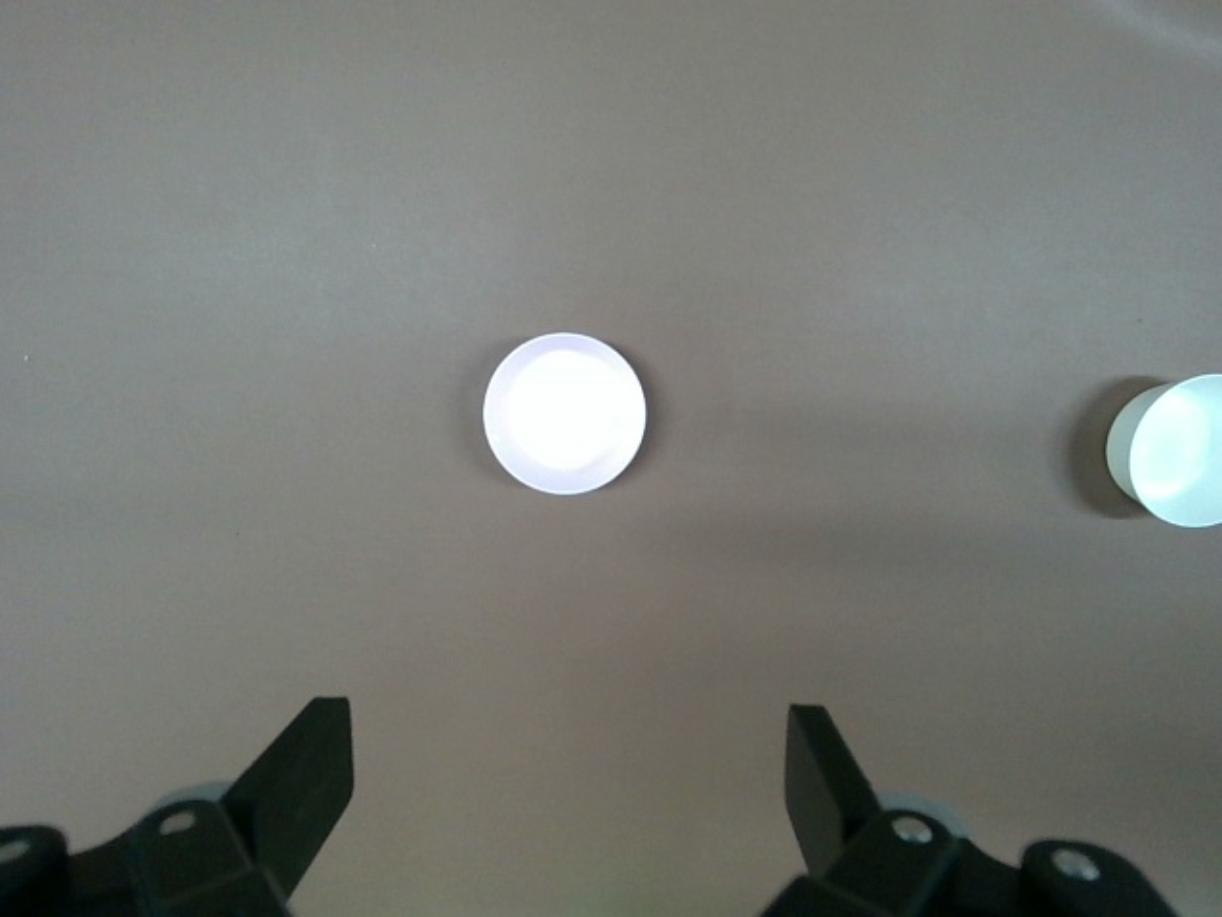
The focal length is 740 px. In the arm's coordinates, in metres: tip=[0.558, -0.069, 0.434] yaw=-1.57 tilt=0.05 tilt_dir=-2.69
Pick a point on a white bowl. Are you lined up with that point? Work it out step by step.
White bowl: at (566, 400)
Where the gripper would land: (591, 473)
Gap right in the picture: about -0.018 m
Gap up in the picture: about 0.057 m
Picture right, in the arm's axes = (cos(yaw), sin(yaw)) = (cos(-1.57), sin(-1.57)) = (0.001, -1.000)
Picture up, in the arm's axes = (-sin(yaw), cos(yaw)) = (1.000, 0.001)
Move = gap right * picture right + gap up * picture up = -0.018 * (0.001, -1.000) + 0.057 * (1.000, 0.001) = (0.057, 0.018) m
Target = tip + move = (0.558, -0.069) + (0.057, 0.018) = (0.615, -0.051) m
Length of the move = sqrt(0.057^2 + 0.018^2) = 0.060 m
Lined up (within 0.02 m)? 0.060 >= 0.02, so no
